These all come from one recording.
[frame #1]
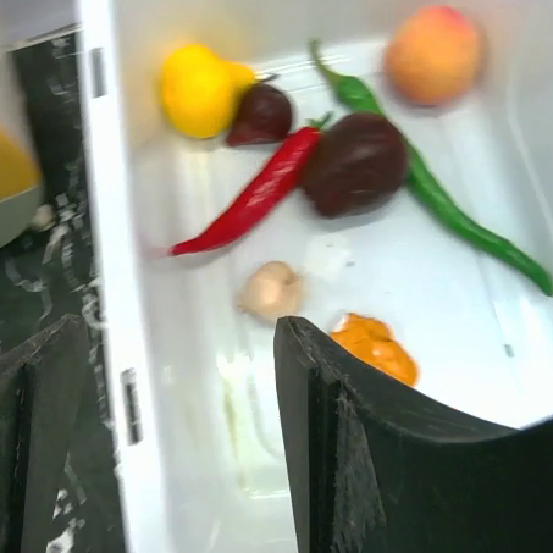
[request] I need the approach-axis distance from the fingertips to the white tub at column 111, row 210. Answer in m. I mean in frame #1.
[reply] 0.139 m.
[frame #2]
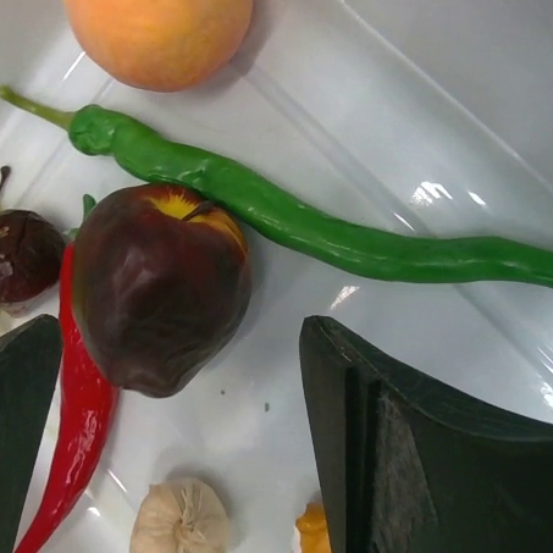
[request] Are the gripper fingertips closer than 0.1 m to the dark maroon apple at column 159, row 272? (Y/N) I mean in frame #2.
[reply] Y.
